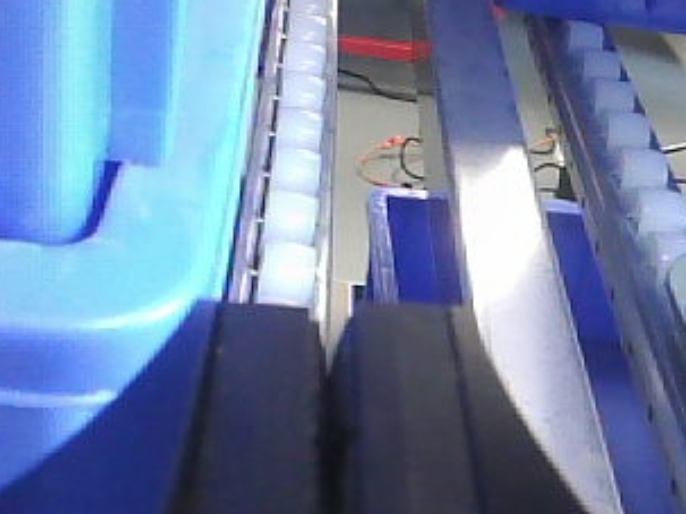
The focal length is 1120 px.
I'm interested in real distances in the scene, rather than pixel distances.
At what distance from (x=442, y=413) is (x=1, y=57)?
0.328 ft

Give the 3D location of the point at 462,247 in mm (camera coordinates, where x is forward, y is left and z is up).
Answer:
(456, -48, 4)

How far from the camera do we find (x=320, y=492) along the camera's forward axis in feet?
0.297

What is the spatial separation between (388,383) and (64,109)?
0.092 meters

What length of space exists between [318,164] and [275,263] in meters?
0.082

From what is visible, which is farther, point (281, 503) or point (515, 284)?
point (515, 284)

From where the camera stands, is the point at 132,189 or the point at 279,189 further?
the point at 279,189

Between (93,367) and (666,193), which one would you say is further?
(666,193)

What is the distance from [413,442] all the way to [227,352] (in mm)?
23

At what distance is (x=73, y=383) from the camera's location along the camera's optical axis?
0.550 feet

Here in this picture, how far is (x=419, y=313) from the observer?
0.364 feet

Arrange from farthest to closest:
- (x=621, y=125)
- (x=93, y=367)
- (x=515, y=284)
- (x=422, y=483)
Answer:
(x=621, y=125), (x=515, y=284), (x=93, y=367), (x=422, y=483)

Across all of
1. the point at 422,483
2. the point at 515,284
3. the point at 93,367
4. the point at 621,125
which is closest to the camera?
the point at 422,483

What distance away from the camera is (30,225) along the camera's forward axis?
178mm

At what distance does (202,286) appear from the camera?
0.182 metres

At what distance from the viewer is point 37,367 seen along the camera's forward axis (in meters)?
0.166

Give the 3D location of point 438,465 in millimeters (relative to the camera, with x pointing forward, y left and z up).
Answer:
(90, -7, -16)

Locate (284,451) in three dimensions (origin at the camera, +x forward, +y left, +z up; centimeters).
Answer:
(9.3, 0.5, -1.6)

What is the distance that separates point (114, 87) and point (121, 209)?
2.4 cm

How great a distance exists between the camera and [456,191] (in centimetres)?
49.3

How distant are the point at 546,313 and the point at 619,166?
15.6 centimetres

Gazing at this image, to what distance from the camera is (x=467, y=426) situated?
0.095 m

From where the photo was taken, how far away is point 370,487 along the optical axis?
0.087 m
